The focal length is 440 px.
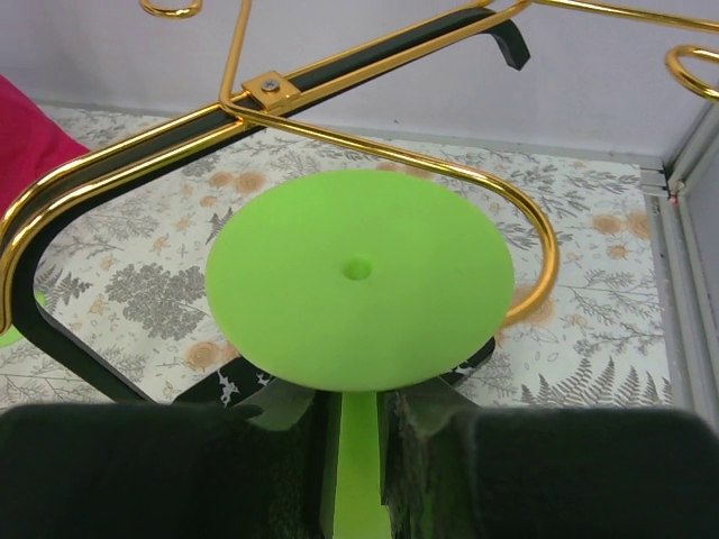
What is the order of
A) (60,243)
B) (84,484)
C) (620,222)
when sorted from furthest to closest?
(60,243)
(620,222)
(84,484)

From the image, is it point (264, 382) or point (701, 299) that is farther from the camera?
point (701, 299)

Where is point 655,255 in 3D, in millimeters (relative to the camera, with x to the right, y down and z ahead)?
(307, -20, 457)

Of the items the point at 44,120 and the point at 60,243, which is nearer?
the point at 60,243

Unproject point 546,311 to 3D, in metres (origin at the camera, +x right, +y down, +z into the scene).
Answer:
(0.176, 0.036, 0.422)

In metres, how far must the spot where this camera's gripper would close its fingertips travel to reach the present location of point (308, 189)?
0.052

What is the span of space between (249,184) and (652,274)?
1.525 feet

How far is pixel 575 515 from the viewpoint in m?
0.029

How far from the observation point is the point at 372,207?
12.0cm

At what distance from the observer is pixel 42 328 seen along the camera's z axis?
167mm

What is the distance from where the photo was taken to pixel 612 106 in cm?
51.8

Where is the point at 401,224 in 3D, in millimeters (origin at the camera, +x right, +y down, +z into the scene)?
(10, -13, 116)

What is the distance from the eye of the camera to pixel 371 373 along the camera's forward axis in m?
0.087

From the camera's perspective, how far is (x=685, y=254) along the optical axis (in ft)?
1.565

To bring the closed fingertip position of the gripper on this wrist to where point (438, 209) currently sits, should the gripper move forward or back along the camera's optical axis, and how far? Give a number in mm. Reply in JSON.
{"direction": "back", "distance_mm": 29}

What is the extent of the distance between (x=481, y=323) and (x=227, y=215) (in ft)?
1.582

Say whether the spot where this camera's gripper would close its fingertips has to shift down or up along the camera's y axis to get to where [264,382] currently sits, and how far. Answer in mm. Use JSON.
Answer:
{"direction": "down", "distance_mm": 75}

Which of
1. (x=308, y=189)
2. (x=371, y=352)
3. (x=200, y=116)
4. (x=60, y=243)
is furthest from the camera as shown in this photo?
(x=60, y=243)

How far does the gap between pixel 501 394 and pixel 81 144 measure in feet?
2.170

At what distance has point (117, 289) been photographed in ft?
1.559

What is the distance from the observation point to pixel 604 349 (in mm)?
395

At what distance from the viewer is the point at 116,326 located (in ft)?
1.468

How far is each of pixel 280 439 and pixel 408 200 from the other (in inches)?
3.59

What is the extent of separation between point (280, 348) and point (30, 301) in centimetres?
12.3

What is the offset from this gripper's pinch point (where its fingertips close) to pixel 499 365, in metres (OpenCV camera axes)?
(0.122, 0.063, 0.244)

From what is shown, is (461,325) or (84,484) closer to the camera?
(84,484)

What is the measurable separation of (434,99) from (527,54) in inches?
13.49
